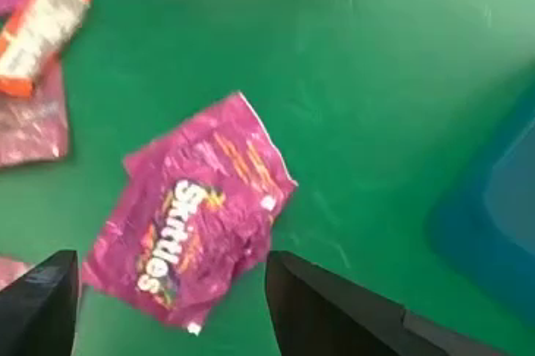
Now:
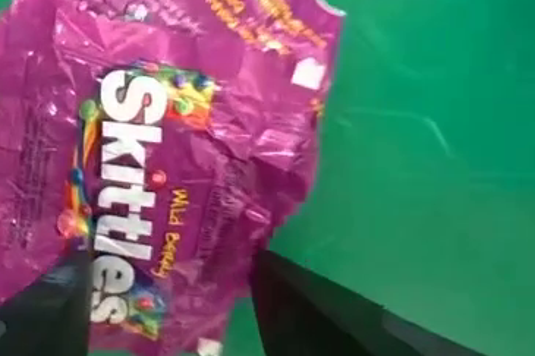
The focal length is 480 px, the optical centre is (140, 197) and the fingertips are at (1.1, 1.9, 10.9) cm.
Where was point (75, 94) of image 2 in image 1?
[165, 186]
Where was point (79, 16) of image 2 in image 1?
[177, 156]
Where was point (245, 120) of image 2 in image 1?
[235, 215]
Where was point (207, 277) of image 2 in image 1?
[201, 281]
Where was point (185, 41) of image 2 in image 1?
[218, 176]
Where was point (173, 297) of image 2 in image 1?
[183, 287]
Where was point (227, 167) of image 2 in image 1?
[221, 232]
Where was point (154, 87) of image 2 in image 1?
[199, 190]
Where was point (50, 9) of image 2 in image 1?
[165, 150]
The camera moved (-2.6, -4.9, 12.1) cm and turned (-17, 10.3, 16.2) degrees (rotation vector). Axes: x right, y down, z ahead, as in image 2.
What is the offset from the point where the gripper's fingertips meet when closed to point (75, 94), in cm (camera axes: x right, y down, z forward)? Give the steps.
Same point in image 1: (165, 186)
Lens distortion: small
With the camera's turn undone = (165, 186) rotated by (17, -10.3, -16.2) degrees = (52, 45)
Parallax in y = 45 - 94 = -49 px
Pixels from centre = 45 - 197 = -152 px
Depth = (focal length * move down - pixels from centre * move ahead) / parallax = (480 * (-4.9) - (-152) * 12.1) / (-49) = (-2352 - (-1839.2)) / (-49) = -512.8 / (-49) = 10.5 cm
Right of the camera = (x - centre x) * depth / focal length = (75 - 140) * 10.5 / 480 = -1.4 cm
Down from the camera = (y - centre y) * depth / focal length = (94 - 197) * 10.5 / 480 = -2.3 cm
From the fingertips = (right, down, depth) - fingertips = (-1.4, -2.3, 10.5) - (1.1, 1.9, 10.9) = (-2.5, -4.2, -0.4) cm
Is that point where the fingertips would close? no
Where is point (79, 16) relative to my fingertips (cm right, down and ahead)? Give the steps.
Same point in image 1: (177, 156)
Lens distortion: small
With the camera's turn undone = (177, 156) rotated by (17, -10.3, -16.2) degrees = (55, 8)
Parallax in x = 55 - 79 = -24 px
Pixels from centre = 55 - 140 = -85 px
Depth = (focal length * move right - pixels from centre * move ahead) / parallax = (480 * (-2.6) - (-85) * 12.1) / (-24) = (-1248 - (-1028.5)) / (-24) = -219.5 / (-24) = 9.1 cm
Right of the camera = (x - centre x) * depth / focal length = (79 - 140) * 9.1 / 480 = -1.2 cm
Down from the camera = (y - centre y) * depth / focal length = (16 - 197) * 9.1 / 480 = -3.4 cm
From the fingertips = (right, down, depth) - fingertips = (-1.2, -3.4, 9.1) - (1.1, 1.9, 10.9) = (-2.3, -5.3, -1.8) cm
Is that point where the fingertips would close? no
